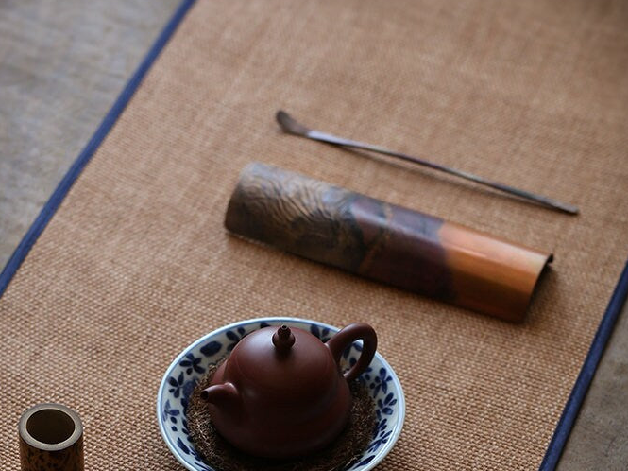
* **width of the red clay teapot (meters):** 0.09
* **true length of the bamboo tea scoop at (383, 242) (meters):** 0.17
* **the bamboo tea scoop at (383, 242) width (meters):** 0.04
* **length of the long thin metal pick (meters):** 0.19
